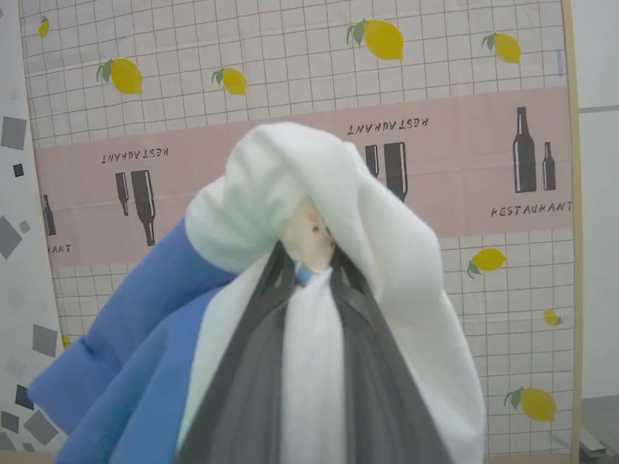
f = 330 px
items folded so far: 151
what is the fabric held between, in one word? jaws
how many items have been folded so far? 151 items
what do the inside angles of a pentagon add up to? they add up to 540 degrees.
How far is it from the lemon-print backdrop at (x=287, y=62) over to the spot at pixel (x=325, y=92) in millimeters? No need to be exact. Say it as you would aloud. one hundred nine millimetres
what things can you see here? there's a dark gripper, blue and white fabric, and a printed cloth with fruit, bottles and lettering on it.
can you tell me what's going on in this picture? a gripper is holding up some blue and white fabric in front of a patterned cloth backdrop.
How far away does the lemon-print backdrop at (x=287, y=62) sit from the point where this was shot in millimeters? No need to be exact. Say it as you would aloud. seven hundred thirty millimetres
